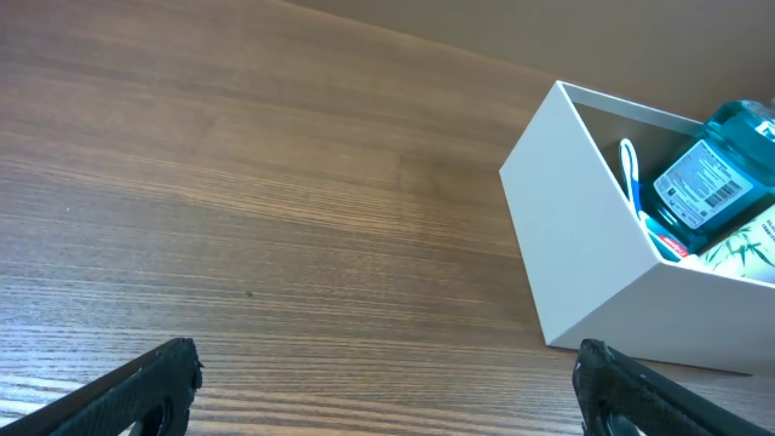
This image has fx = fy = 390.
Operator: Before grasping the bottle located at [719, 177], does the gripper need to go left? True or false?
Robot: False.
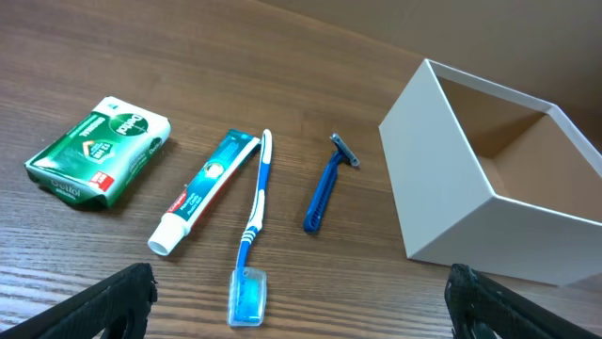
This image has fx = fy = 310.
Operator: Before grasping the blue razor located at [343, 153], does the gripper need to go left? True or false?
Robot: False.
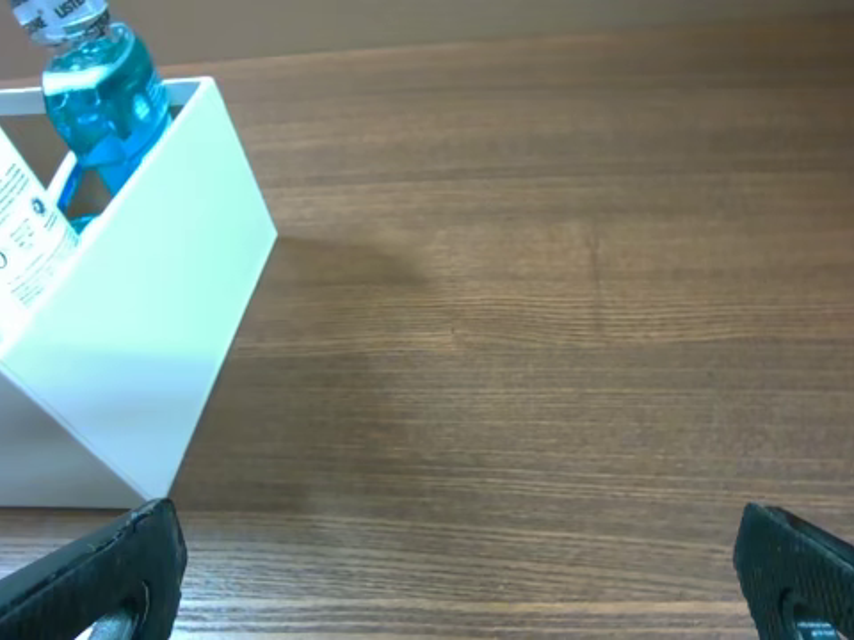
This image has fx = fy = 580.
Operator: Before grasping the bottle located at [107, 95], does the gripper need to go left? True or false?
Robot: True.
